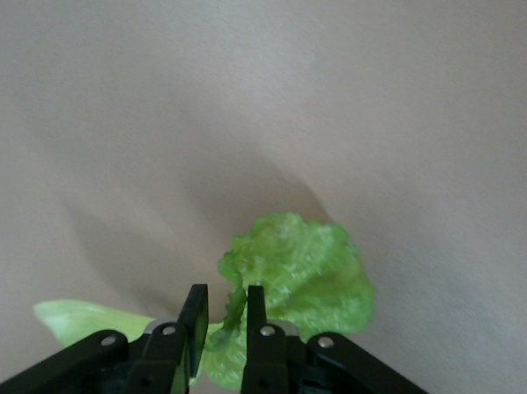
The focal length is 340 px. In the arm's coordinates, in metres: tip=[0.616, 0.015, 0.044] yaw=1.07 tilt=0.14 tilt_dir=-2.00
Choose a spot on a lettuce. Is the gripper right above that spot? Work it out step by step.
Lettuce: pixel (302, 269)
Where the gripper would land: (227, 314)
Gap right in the picture ≈ 0.037 m
Gap up in the picture ≈ 0.022 m
Picture right, in the arm's axes = (cos(yaw), sin(yaw)) = (cos(1.07), sin(1.07)) = (0.480, 0.877)
Picture up, in the arm's axes = (-sin(yaw), cos(yaw)) = (-0.877, 0.480)
Move = gap right × picture right + gap up × picture up = 0.037 × (0.480, 0.877) + 0.022 × (-0.877, 0.480) = (-0.002, 0.043) m
New position = tip + move = (0.616, 0.015) + (-0.002, 0.043) = (0.614, 0.058) m
Length of the move = √((-0.002)² + 0.043²) = 0.043 m
Lined up (within 0.02 m)? 0.043 ≥ 0.02, so no
